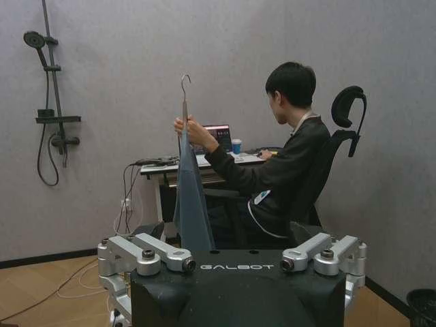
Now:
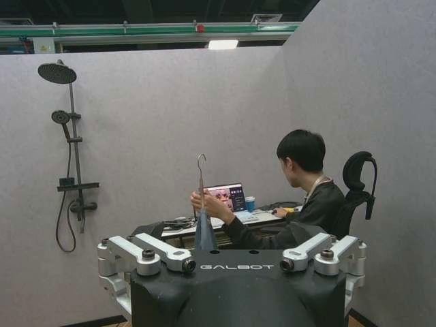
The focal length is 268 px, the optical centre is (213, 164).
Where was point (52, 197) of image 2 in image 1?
[31, 129]
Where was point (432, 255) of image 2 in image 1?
[404, 195]
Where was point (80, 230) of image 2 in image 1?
[62, 164]
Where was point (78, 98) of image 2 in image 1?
[54, 20]
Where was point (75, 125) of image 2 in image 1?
[52, 52]
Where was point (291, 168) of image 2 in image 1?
[280, 103]
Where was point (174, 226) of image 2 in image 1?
[158, 163]
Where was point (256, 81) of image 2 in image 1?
[251, 16]
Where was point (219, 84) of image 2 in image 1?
[211, 16]
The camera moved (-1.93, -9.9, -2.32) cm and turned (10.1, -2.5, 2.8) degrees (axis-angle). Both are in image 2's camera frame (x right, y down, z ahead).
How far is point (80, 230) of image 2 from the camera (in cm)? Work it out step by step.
Match in image 1: (62, 164)
Lens distortion: small
Without the rotation = (62, 164) rotated by (-10.1, 2.5, -2.8) degrees = (76, 218)
Disparity in y = 218 - 230 = -12 px
Pixels from centre = 218 - 164 = 54 px
Depth = (focal length · move down - pixels from centre · move ahead) / disparity = (268 · (-9.9) - 54 · (-2.32)) / (-12) = (-2653.2 - (-125.28)) / (-12) = -2527.92 / (-12) = 210.7 cm
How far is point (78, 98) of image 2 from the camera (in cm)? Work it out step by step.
Match in image 1: (54, 20)
Lens distortion: small
Without the rotation = (54, 20) rotated by (-10.1, 2.5, -2.8) degrees = (75, 85)
Disparity in y = 85 - 98 = -13 px
Pixels from centre = 85 - 164 = -79 px
Depth = (focal length · move down - pixels from centre · move ahead) / disparity = (268 · (-9.9) - (-79) · (-2.32)) / (-13) = (-2653.2 - 183.28) / (-13) = -2836.48 / (-13) = 218.2 cm
